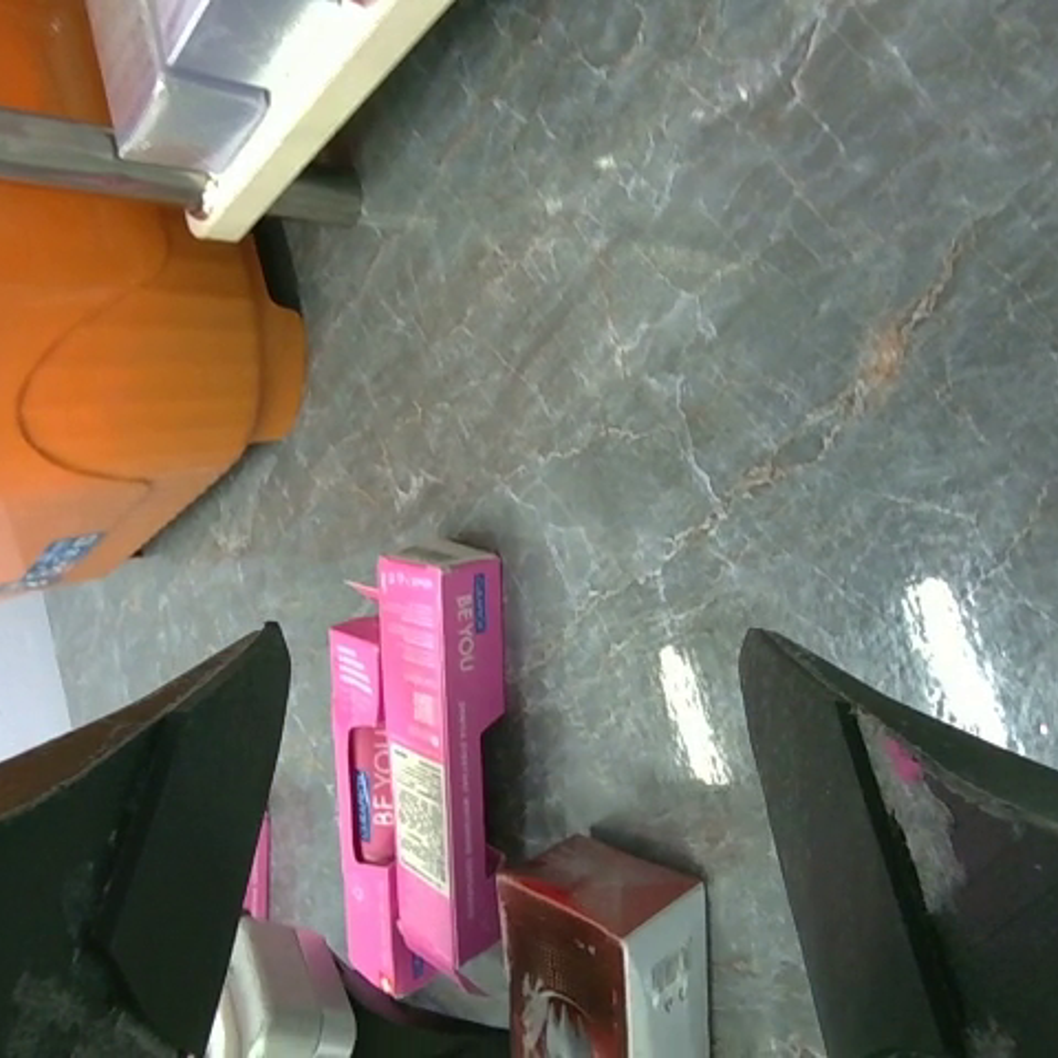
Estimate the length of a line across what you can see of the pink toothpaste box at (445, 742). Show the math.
Actual size ~ 16.3 cm
Edge pixels: (437, 543), (456, 968)
Size in the image = sqrt((456 - 437)**2 + (968 - 543)**2) = 425 px
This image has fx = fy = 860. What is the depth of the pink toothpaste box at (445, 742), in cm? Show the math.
Depth = focal length * actual size / size in the image = 860 * 16.3 / 425 = 33.0 cm
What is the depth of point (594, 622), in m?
0.297
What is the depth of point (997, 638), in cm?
20.2
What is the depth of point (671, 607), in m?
0.272
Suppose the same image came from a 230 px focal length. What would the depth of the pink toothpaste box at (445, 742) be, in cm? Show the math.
Depth = focal length * actual size / size in the image = 230 * 16.3 / 425 = 8.8 cm
